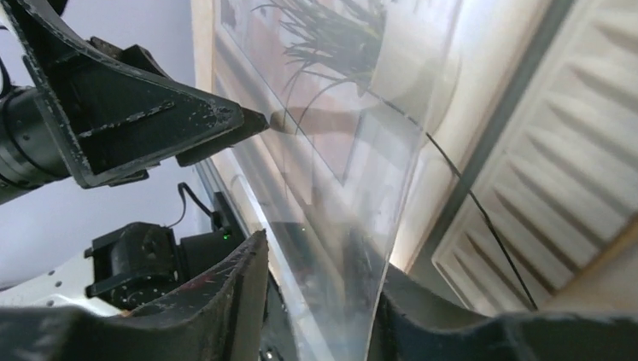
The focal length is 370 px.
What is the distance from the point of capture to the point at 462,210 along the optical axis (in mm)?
129

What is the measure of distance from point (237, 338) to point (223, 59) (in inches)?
14.01

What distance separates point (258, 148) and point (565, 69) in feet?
0.860

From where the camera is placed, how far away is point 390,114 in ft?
0.514

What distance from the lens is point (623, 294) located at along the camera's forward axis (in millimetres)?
88

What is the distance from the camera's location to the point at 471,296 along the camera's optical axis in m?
0.131

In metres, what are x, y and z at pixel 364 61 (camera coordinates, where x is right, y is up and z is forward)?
(0.020, 0.054, 0.168)

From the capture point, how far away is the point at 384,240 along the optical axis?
6.75 inches

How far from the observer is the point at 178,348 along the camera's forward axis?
0.049 metres

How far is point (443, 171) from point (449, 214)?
0.016m

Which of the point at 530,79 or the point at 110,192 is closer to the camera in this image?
the point at 530,79

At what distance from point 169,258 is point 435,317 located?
14.97 inches

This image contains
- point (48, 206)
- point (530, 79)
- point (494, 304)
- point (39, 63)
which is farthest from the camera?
point (48, 206)

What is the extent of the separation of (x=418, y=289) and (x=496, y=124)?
0.191 ft

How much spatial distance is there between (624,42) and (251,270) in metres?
0.105

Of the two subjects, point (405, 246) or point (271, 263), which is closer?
point (405, 246)

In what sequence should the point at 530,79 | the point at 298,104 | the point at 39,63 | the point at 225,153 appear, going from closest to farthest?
the point at 530,79 → the point at 39,63 → the point at 298,104 → the point at 225,153

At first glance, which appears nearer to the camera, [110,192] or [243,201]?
[243,201]

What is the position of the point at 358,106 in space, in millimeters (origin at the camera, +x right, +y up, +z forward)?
(19, 35, 178)

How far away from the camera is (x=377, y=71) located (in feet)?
0.524

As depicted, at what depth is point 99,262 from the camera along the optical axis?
37.9 centimetres

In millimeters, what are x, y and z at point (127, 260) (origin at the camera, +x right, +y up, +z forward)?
(-195, -82, 371)

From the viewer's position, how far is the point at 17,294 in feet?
1.214
